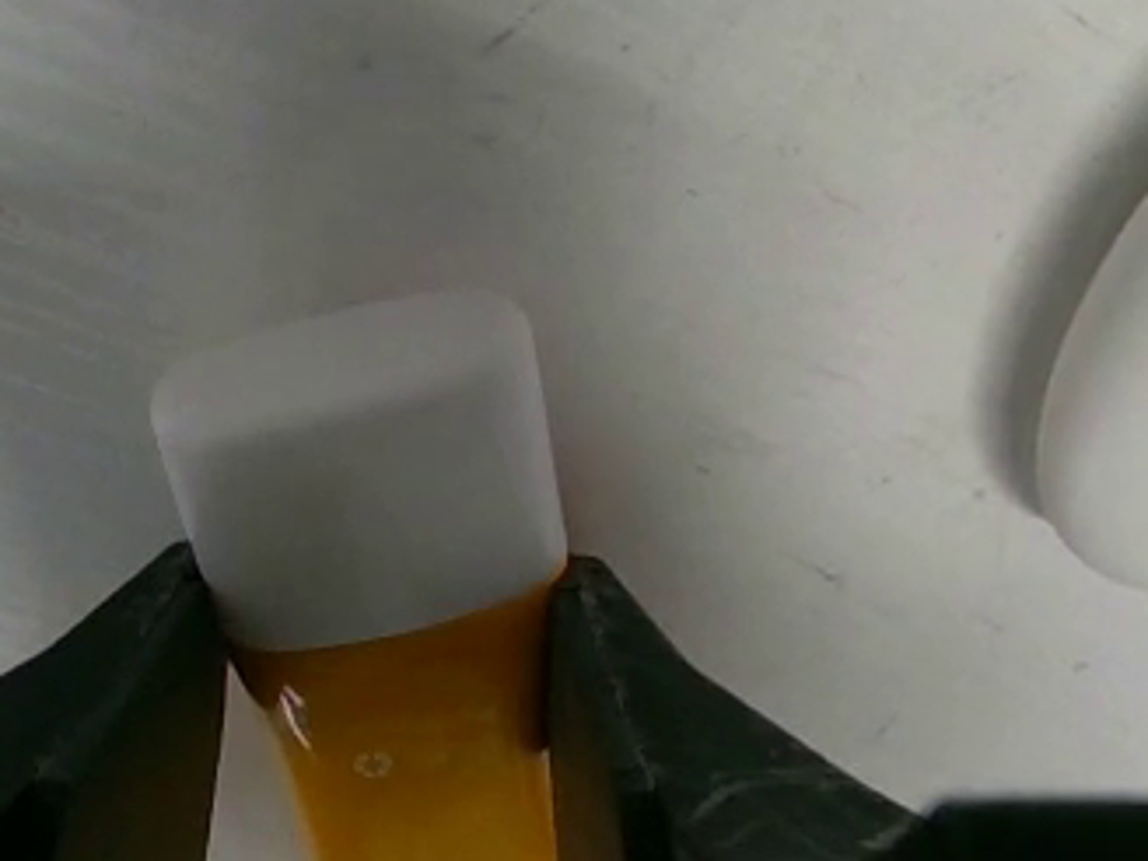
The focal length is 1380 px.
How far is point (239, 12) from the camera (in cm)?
11.5
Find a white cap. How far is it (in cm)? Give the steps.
Pixel: (358, 449)
Edges: (184, 519), (544, 429)
Span in the image = √((544 - 184)² + (519 - 429)²) = 371 px
True span ≈ 3.5 cm
Depth = focal length × true span / span in the image = 1380 × 3.5 / 371 = 13.0 cm
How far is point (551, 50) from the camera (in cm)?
11.9
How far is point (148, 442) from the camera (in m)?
0.141
